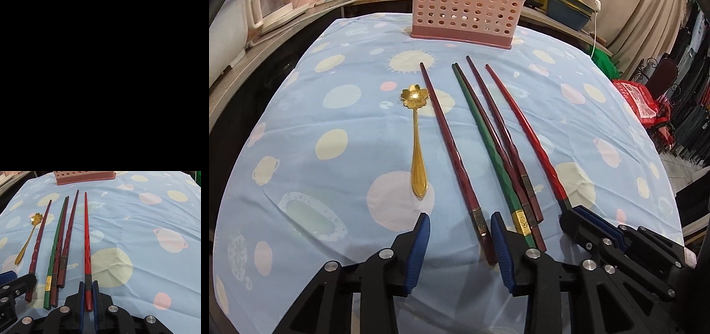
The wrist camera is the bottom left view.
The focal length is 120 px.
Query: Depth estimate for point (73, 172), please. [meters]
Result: 0.295 m
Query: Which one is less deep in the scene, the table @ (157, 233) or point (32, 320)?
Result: Point (32, 320)
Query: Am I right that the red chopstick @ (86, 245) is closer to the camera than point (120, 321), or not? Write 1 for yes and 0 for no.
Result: 0
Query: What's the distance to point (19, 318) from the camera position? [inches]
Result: 4.3 in
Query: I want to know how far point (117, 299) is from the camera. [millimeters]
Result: 116 mm
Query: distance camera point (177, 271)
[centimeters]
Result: 12.3 cm
